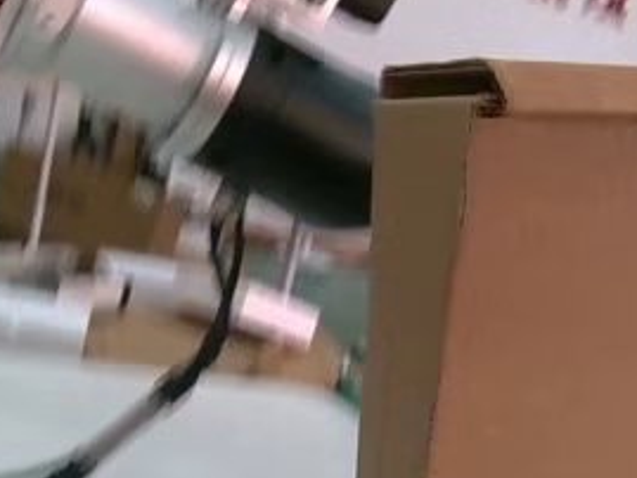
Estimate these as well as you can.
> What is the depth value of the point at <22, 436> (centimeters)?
The camera is 66.5cm from the point at <22, 436>.
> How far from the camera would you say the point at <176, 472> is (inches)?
Looks like 25.7in.
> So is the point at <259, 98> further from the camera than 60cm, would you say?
no
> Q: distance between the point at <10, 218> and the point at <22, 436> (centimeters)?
Looks like 330.2cm.
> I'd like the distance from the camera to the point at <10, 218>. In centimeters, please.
The point at <10, 218> sits about 379.0cm away.
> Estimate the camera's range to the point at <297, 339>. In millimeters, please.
Looks like 1950mm.
